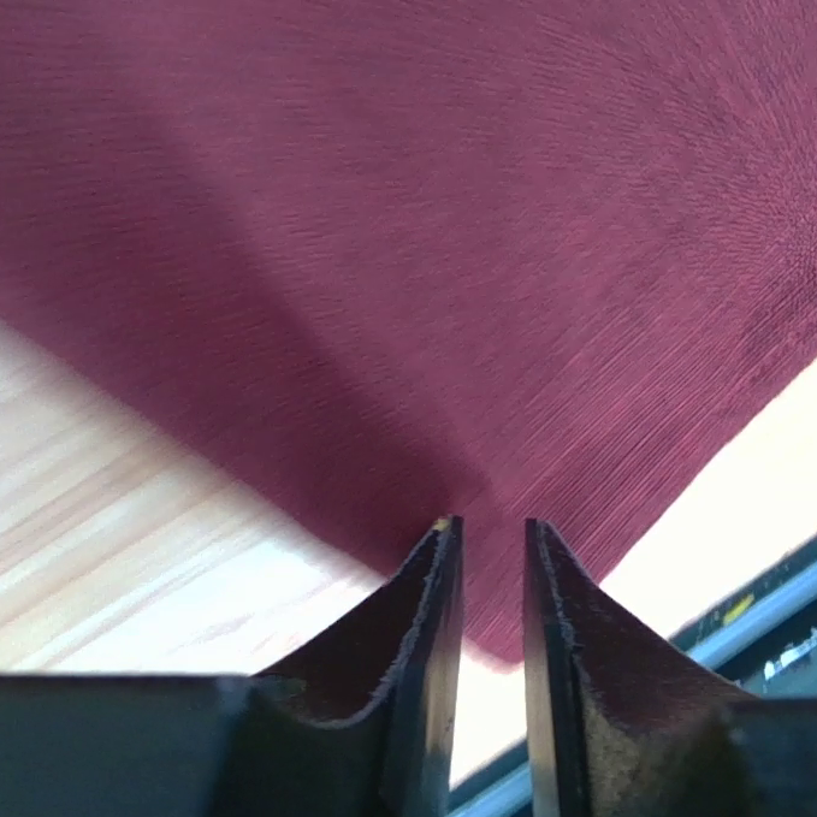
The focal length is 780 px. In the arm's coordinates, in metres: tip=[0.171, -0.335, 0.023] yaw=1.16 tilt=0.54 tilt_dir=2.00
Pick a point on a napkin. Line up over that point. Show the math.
Napkin: at (438, 235)
Spot straight below the gripper: (461, 493)
Offset right in the image ≈ -0.004 m
Offset up in the image ≈ 0.055 m
Image right, in the arm's axes = (cos(yaw), sin(yaw)) = (cos(1.16), sin(1.16)) = (0.399, 0.917)
Image up, in the arm's axes = (-sin(yaw), cos(yaw)) = (-0.917, 0.399)
Move = offset right * image right + offset up * image up = -0.004 * (0.399, 0.917) + 0.055 * (-0.917, 0.399) = (-0.052, 0.018) m
Goal = tip + move = (0.171, -0.335) + (-0.052, 0.018) = (0.119, -0.317) m
Length of the move = sqrt((-0.052)^2 + 0.018^2) = 0.055 m
Lined up already (within 0.02 m)? 0.055 >= 0.02, so no
